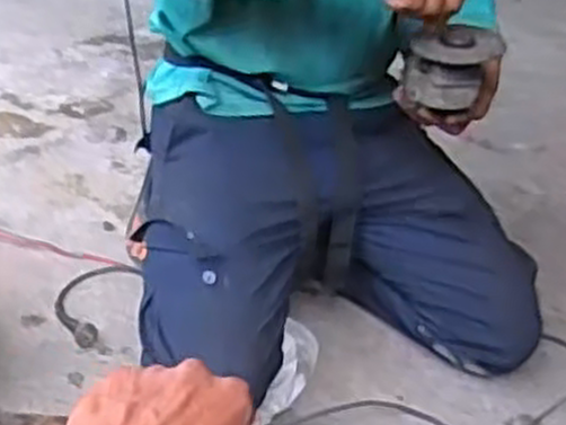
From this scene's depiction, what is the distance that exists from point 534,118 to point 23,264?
4.317 ft

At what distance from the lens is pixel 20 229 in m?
1.48

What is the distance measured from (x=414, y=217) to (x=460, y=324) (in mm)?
153

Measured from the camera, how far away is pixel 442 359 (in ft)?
4.33

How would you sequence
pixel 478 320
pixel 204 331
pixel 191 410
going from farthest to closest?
1. pixel 478 320
2. pixel 204 331
3. pixel 191 410

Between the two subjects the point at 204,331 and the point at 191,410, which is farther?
the point at 204,331

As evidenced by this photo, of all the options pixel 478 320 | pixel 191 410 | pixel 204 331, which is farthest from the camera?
pixel 478 320

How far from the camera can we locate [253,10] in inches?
44.50

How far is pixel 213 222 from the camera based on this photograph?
1104mm

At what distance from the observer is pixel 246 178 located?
112.4 cm

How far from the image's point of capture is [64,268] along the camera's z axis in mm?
1385

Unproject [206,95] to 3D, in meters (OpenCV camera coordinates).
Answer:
(-0.098, -0.148, 1.164)

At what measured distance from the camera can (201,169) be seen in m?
1.13

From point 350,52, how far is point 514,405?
51.7 cm

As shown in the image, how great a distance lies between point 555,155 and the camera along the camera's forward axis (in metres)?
2.05

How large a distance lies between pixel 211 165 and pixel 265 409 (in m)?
0.32

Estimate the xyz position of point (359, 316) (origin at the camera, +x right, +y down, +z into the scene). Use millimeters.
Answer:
(114, 159, 1395)

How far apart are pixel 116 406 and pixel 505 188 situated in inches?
60.28

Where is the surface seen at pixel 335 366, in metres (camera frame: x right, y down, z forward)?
(0.073, 0.217, 1.272)

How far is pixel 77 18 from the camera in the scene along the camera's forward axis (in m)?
2.42

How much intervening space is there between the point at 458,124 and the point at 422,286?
0.25m

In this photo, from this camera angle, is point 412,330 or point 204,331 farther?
point 412,330
